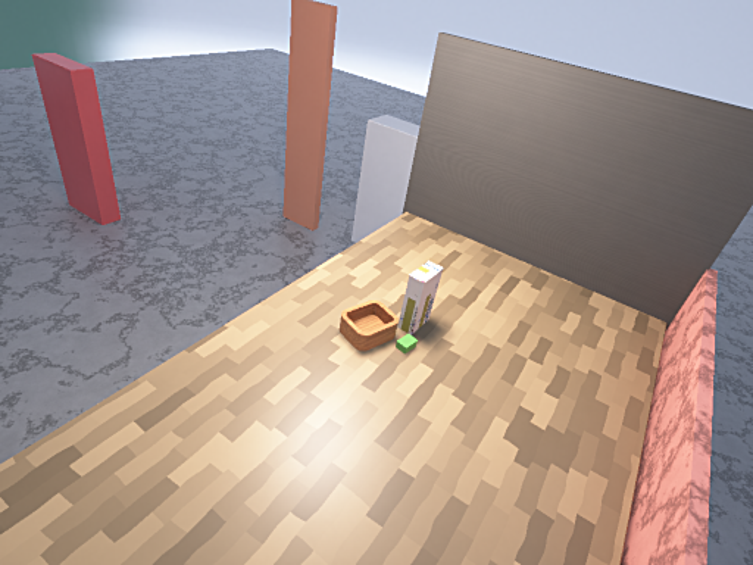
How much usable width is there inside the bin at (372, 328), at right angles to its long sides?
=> 6.3 centimeters
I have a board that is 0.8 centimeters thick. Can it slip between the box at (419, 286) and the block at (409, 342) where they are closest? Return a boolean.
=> True
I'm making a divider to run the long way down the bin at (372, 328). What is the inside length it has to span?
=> 7.7 centimeters
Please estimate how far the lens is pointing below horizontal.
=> 35°
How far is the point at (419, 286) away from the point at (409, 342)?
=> 10.9 centimeters
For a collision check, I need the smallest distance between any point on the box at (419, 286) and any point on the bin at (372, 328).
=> 1.5 centimeters
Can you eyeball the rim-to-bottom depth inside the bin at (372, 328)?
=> 3.1 centimeters
